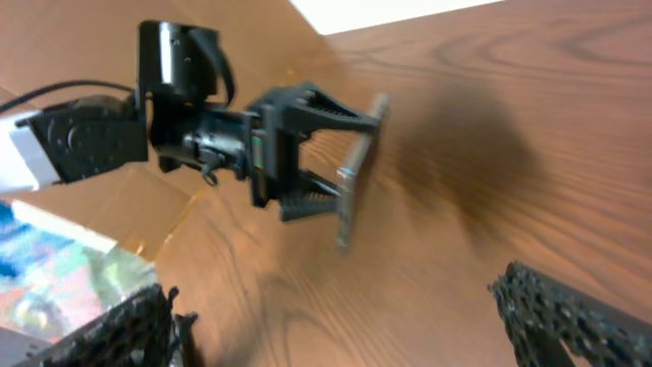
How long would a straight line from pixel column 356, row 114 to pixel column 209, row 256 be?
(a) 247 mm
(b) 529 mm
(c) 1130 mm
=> (b)
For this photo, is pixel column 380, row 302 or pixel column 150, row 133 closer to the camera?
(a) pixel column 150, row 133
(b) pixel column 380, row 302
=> (a)
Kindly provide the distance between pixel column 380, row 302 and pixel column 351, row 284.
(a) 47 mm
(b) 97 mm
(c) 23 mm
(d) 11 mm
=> (a)
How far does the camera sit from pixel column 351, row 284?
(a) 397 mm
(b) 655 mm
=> (a)
